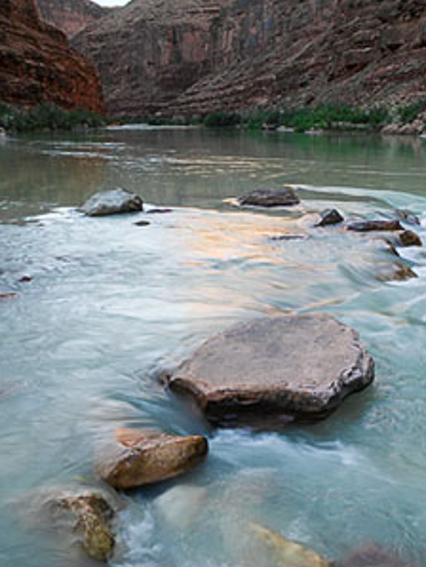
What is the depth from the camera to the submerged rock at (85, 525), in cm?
143.2
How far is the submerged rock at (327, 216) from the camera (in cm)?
555.1
